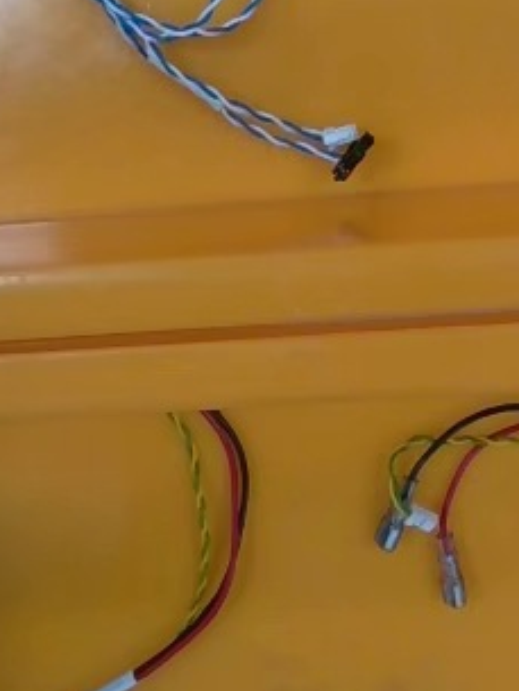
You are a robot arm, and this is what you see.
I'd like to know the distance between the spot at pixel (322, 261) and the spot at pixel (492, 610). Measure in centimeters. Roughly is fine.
14cm.

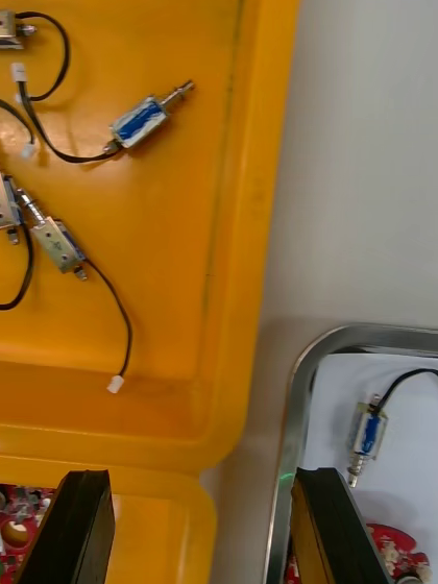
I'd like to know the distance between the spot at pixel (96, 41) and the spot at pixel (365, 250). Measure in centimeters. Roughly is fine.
19cm.

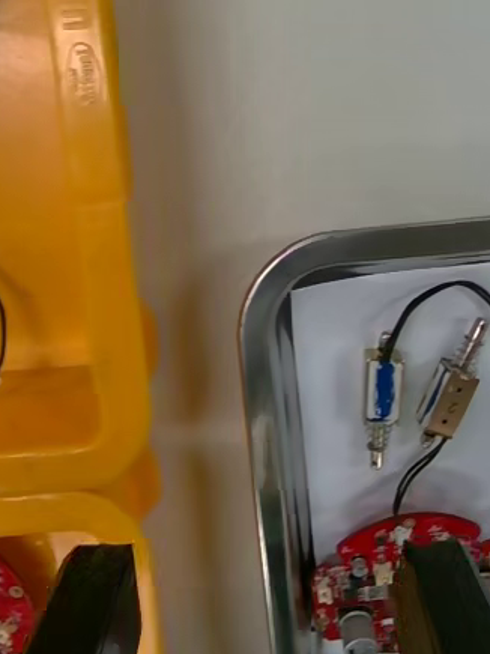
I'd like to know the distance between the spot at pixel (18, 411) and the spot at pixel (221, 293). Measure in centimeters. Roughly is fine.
9cm.

